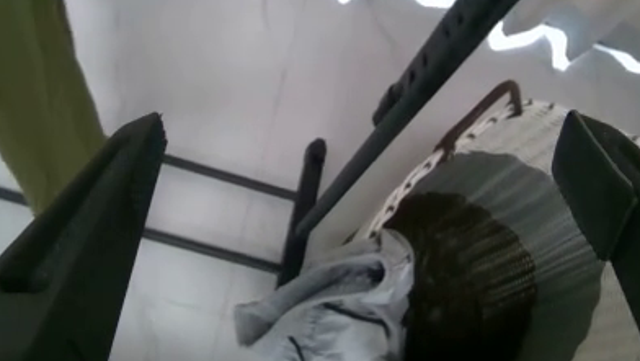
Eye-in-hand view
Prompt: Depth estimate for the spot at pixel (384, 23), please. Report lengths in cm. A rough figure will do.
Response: 125

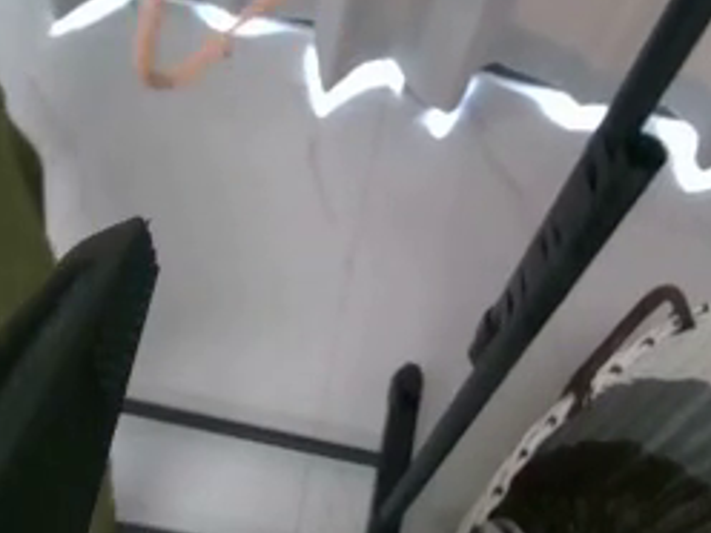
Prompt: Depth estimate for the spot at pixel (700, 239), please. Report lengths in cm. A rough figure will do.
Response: 140

